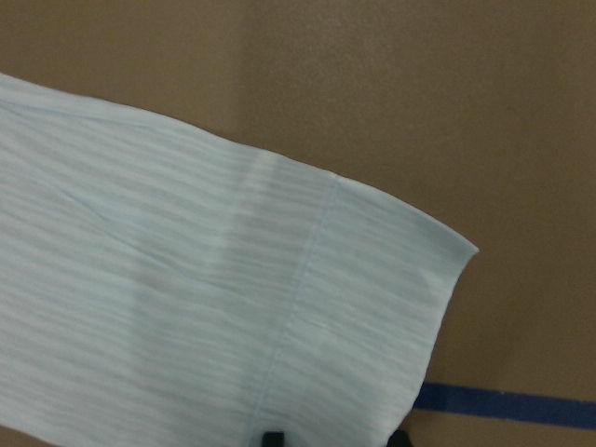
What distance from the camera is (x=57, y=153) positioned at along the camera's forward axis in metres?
0.15

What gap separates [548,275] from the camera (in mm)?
146

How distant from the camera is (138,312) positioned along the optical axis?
0.15 metres

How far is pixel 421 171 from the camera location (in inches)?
5.73

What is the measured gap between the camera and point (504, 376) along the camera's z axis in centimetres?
14.7

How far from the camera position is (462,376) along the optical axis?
0.482 ft

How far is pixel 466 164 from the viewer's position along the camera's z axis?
14.5 cm

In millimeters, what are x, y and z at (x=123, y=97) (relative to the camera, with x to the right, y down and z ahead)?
(-60, -43, 147)

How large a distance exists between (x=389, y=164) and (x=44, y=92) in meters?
0.12

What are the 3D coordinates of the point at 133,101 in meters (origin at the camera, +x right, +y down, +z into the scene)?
(-0.057, -0.041, 0.147)

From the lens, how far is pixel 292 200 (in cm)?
14.6

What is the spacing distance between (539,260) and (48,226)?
0.551ft

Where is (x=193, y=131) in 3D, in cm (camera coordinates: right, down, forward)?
(-3.6, -3.1, 14.6)

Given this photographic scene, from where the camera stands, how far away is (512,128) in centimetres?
14.5

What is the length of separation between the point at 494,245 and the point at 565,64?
0.213 feet

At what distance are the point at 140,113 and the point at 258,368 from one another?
0.10 metres

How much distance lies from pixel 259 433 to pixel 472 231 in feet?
0.33

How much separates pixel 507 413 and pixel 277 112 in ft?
0.42
